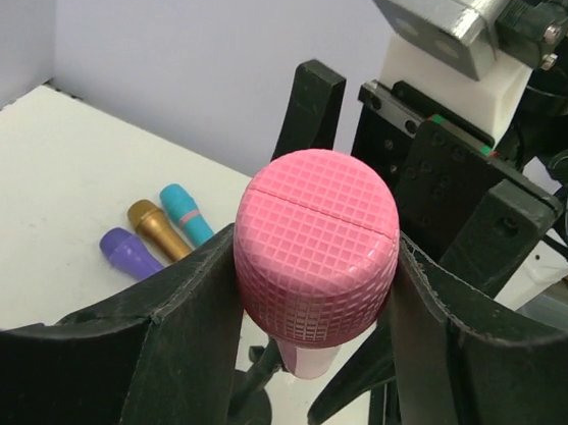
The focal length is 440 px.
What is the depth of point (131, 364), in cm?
6.0
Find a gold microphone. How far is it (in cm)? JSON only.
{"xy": [146, 216], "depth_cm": 64.6}
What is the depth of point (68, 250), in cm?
60.2
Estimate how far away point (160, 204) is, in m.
0.721
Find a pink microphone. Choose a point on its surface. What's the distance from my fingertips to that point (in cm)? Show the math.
Where the fingertips would meet: at (316, 236), depth: about 14.9 cm
Pink microphone: at (317, 231), depth: about 10.4 cm
Ahead = object depth - fingertip depth = 10.4 - 14.9 = -4.5 cm
Right of the fingertips: about 0.2 cm
Down from the fingertips: about -0.6 cm
Distance = sqrt(ahead^2 + right^2 + down^2) = sqrt((-4.5)^2 + 0.2^2 + (-0.6)^2) = 4.5 cm
